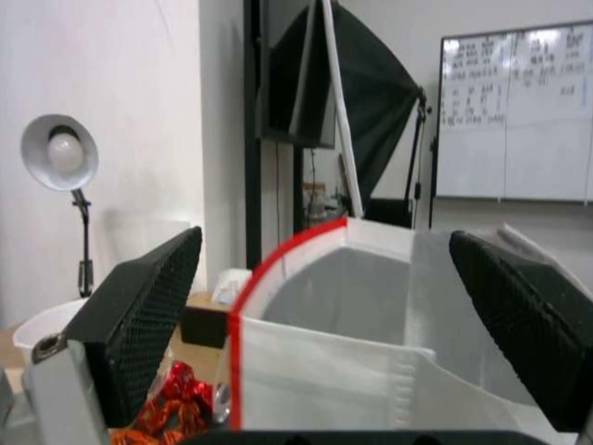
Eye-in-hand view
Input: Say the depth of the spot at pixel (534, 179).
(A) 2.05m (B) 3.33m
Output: (A) 2.05m
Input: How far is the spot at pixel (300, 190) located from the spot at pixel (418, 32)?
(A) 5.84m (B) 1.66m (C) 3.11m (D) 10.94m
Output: (B) 1.66m
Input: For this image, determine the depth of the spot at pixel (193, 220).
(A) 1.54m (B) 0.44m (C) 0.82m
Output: (C) 0.82m
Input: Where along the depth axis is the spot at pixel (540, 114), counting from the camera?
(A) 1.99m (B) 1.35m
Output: (A) 1.99m
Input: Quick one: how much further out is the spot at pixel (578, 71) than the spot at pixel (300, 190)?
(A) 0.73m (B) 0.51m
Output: (B) 0.51m
